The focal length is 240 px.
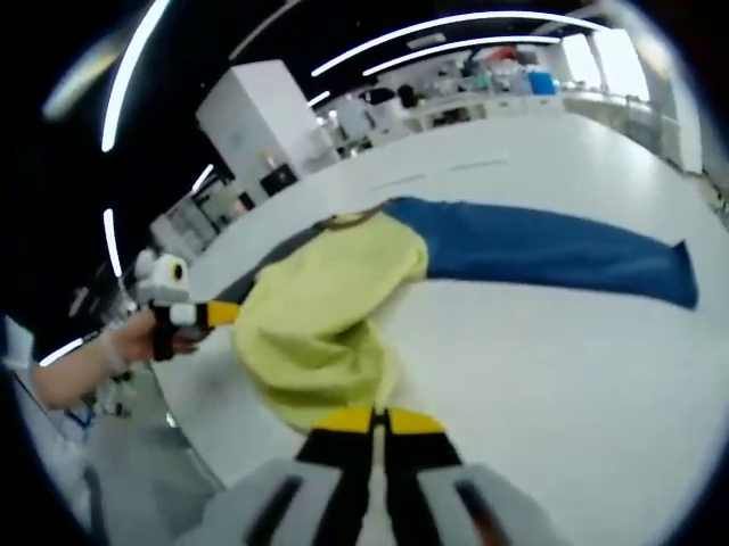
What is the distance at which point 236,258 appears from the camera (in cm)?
67.7

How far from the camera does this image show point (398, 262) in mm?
248

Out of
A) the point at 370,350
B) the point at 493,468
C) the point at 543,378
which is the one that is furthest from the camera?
the point at 370,350

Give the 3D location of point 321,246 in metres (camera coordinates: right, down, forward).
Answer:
(-0.088, -0.078, 0.388)

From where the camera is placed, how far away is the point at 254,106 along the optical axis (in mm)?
1859

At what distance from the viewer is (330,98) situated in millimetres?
4343

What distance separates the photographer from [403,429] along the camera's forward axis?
0.082m

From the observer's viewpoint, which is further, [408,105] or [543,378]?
[408,105]

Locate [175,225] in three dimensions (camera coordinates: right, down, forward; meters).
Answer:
(-4.817, -1.629, 4.139)

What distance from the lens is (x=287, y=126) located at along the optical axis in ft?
7.531

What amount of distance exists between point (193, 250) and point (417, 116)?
566.5 cm

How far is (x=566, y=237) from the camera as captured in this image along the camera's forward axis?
17.6cm

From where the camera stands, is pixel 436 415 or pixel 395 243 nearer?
pixel 436 415

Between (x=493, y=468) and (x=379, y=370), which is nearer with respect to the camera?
(x=493, y=468)

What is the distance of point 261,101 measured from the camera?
1.904 meters

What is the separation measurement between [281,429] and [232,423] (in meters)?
0.083

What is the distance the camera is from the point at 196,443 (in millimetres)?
198

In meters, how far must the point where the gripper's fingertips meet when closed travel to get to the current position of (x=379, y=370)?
0.023

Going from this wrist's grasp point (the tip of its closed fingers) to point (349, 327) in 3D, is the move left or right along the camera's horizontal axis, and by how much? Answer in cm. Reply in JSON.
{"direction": "left", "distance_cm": 3.2}

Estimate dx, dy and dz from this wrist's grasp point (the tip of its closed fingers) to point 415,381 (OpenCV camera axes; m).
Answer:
(0.018, 0.009, 0.034)

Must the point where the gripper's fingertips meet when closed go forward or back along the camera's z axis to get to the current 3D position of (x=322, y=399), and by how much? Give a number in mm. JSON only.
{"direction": "forward", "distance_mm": 32}

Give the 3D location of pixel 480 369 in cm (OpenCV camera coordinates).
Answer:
(7.2, 5.2, 14.6)

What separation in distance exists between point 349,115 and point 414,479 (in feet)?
8.837

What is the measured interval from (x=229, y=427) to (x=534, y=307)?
0.320 m

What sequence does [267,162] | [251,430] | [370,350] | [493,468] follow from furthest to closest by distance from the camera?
1. [267,162]
2. [251,430]
3. [370,350]
4. [493,468]

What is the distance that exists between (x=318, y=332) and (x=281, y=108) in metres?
3.285

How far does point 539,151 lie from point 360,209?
0.392 m
